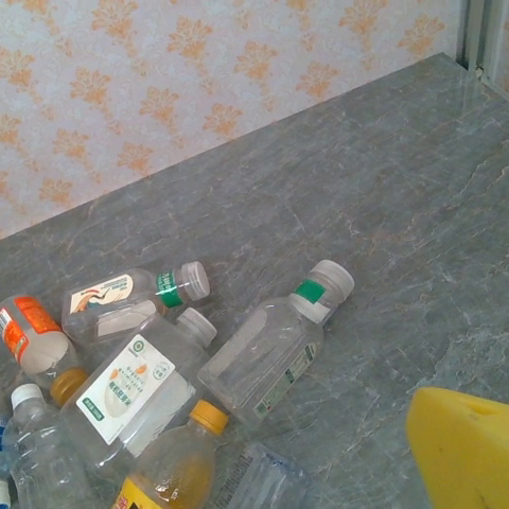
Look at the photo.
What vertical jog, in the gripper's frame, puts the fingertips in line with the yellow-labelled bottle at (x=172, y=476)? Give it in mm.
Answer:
down 221 mm
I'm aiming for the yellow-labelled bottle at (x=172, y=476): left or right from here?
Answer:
left
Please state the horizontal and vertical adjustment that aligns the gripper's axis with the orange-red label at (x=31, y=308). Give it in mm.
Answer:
left 199 mm, down 202 mm
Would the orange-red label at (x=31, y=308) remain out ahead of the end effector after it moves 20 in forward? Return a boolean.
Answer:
false
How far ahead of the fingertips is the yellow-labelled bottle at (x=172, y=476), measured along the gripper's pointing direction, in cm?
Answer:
approx. 14.0 cm
